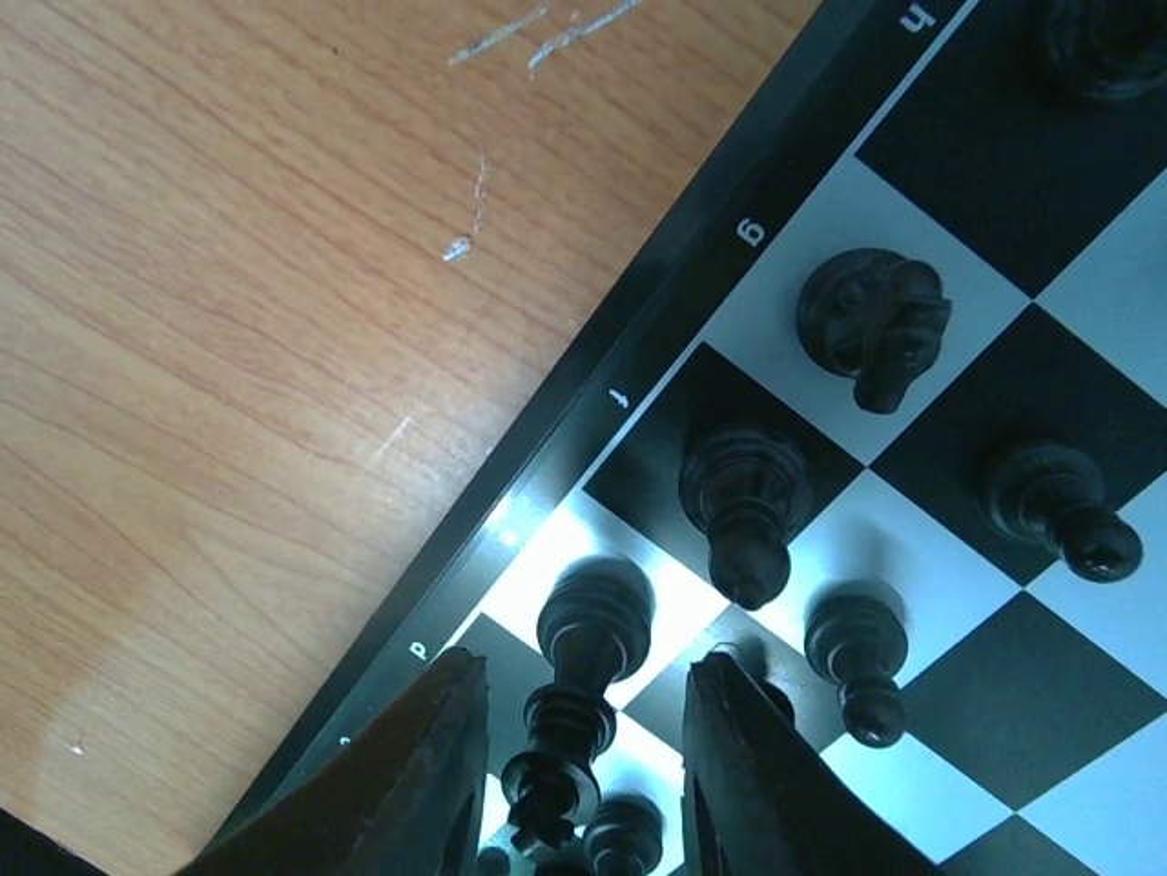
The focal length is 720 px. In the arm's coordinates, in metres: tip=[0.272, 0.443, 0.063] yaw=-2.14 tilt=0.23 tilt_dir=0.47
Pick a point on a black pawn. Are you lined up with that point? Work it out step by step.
Black pawn: at (857, 639)
Going straight down, the gripper lands at: (597, 674)
Gap right in the image ~ 0.036 m
Gap up in the image ~ -0.001 m
Image right, in the arm's axes = (cos(yaw), sin(yaw)) = (cos(-2.14), sin(-2.14)) = (-0.539, -0.842)
Image up, in the arm's axes = (-sin(yaw), cos(yaw)) = (0.842, -0.539)
Move = gap right * image right + gap up * image up = 0.036 * (-0.539, -0.842) + (-0.001) * (0.842, -0.539) = (-0.020, -0.030) m
Goal = tip + move = (0.272, 0.443) + (-0.020, -0.030) = (0.252, 0.413) m
Length of the move = sqrt((-0.020)**2 + (-0.030)**2) = 0.036 m
Lined up (within 0.02 m)? 0.036 >= 0.02, so no
